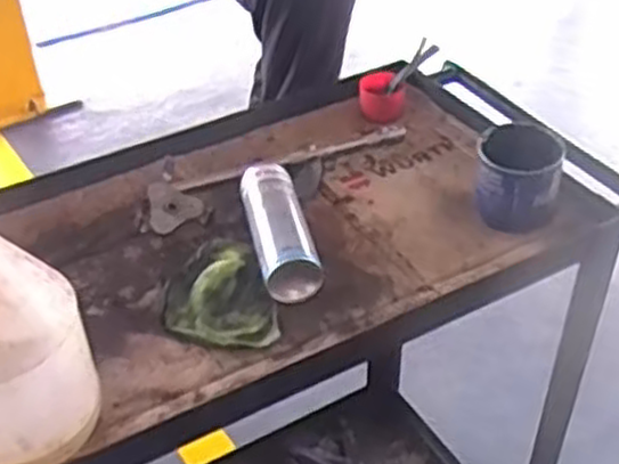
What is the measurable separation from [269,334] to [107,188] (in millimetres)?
335

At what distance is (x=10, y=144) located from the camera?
260.6 cm

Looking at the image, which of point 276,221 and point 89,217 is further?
point 89,217

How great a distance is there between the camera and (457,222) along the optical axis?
1.06m

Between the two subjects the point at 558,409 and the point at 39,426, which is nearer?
the point at 39,426

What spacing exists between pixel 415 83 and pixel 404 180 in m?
0.22

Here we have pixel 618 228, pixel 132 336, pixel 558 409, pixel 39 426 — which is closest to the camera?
pixel 39 426

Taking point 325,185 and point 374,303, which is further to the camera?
point 325,185

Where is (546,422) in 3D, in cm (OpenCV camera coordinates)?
(36.2, 29.0, 129.4)

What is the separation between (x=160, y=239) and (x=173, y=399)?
249 millimetres

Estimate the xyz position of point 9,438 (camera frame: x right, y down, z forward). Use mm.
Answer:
(-256, 176, 721)

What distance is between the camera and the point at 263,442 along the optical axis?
1.68 m

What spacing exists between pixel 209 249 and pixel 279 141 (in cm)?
24.7

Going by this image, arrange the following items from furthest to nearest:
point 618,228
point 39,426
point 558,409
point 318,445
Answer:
point 318,445 → point 558,409 → point 618,228 → point 39,426

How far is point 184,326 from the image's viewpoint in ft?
3.01

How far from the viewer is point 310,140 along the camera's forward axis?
1162mm

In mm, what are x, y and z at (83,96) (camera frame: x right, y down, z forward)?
(-743, -446, 2778)

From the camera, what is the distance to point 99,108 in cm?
266.7

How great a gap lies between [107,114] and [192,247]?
5.569ft

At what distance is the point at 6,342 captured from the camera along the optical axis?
69.4cm

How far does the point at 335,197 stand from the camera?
1091 millimetres

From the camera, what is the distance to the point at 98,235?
105.4 cm
